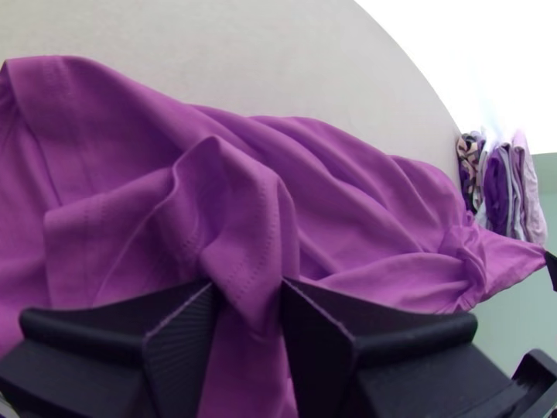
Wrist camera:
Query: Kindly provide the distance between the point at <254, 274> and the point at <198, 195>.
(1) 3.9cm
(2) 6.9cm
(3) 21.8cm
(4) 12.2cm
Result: (1) 3.9cm
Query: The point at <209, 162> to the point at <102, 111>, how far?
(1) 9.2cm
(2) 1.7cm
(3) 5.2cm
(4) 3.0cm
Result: (3) 5.2cm
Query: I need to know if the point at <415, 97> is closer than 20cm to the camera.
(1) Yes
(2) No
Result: (2) No
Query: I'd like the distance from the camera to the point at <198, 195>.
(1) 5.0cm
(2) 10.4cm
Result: (2) 10.4cm
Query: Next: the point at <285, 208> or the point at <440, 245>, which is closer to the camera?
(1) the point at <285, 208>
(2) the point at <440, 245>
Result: (1) the point at <285, 208>
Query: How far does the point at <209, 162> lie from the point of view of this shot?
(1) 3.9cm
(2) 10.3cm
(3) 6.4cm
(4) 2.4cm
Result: (2) 10.3cm
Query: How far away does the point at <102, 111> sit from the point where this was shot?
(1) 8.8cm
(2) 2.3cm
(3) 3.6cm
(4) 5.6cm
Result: (1) 8.8cm
